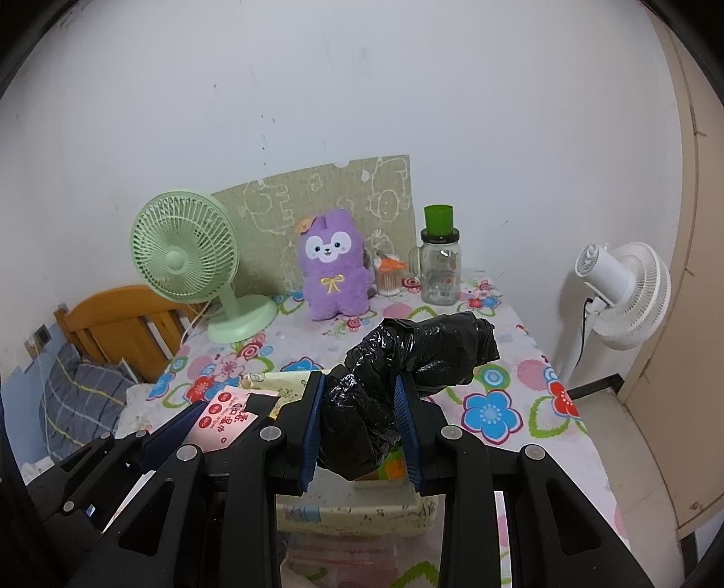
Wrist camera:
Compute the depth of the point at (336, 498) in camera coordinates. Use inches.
6.6
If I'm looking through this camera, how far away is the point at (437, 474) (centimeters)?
6.4
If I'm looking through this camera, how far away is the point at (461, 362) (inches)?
4.6
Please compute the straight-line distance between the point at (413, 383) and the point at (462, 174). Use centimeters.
55.7
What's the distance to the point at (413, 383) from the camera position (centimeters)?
10.5
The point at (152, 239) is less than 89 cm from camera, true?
Yes
